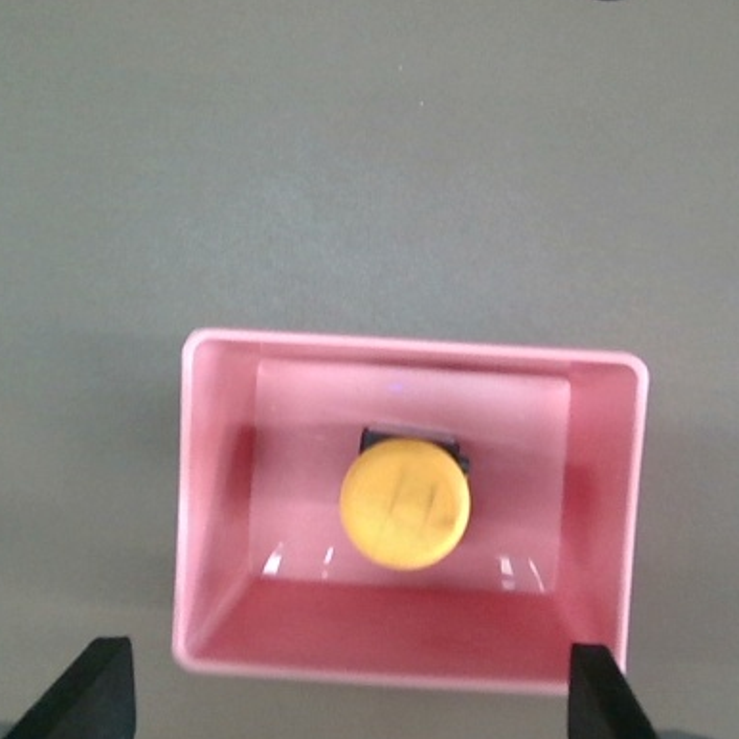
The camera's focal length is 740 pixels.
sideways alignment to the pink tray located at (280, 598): left 4 cm
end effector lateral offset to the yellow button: right 1 cm
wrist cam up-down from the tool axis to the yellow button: up 2 cm
